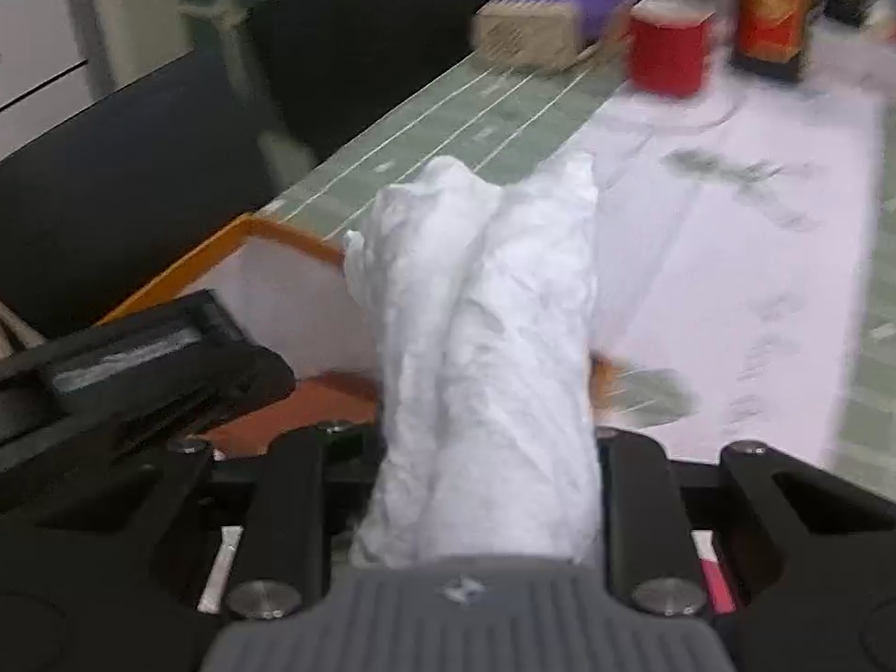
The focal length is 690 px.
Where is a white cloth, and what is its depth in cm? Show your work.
Location: (471, 277)
Endpoints: (382, 362), (589, 358)
Size in the image = sqrt((589 - 382)^2 + (362 - 358)^2) = 207 px
True size: about 3.1 cm
Depth = focal length * true size / size in the image = 690 * 3.1 / 207 = 10.3 cm
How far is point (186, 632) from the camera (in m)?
0.049
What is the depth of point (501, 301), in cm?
10.0
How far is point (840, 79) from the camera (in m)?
0.759
